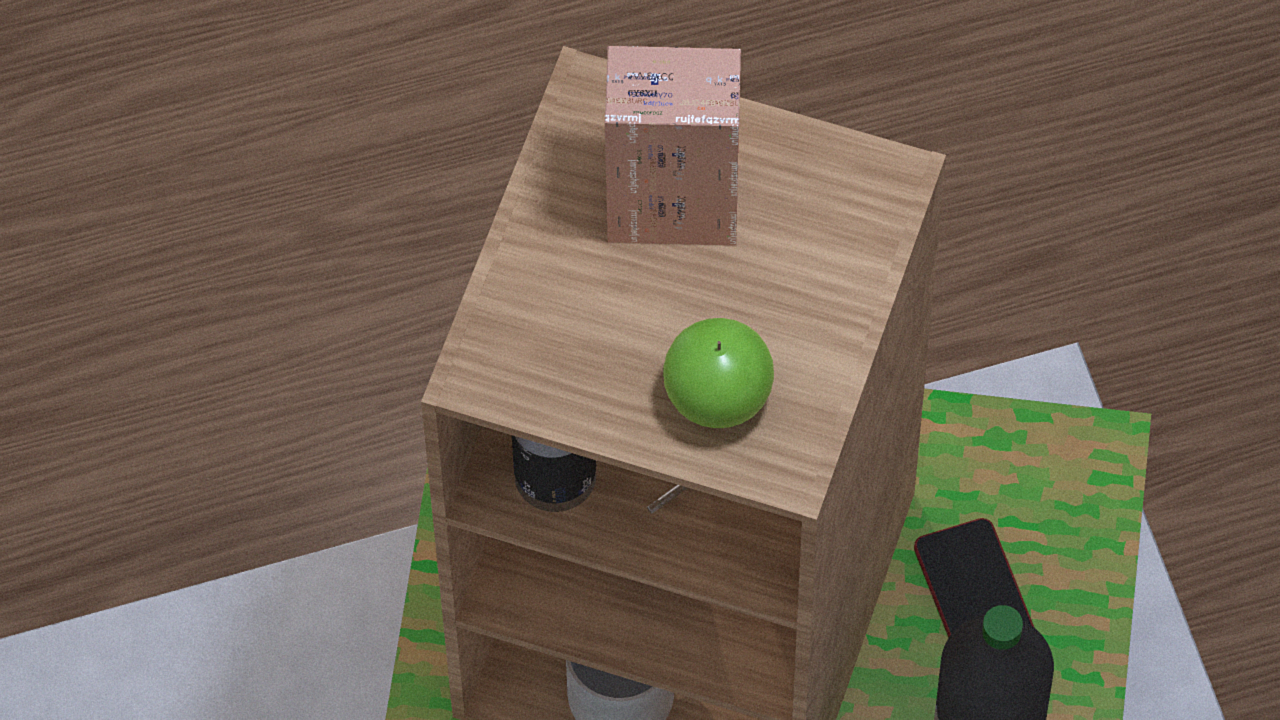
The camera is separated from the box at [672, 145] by 3.57 m.
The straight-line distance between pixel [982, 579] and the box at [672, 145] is 0.75 m.
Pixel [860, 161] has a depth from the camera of 3.73 m.
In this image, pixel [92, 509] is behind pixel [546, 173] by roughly 1.43 m.
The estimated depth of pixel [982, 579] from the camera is 4.19 m.
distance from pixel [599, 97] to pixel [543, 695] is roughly 0.61 m
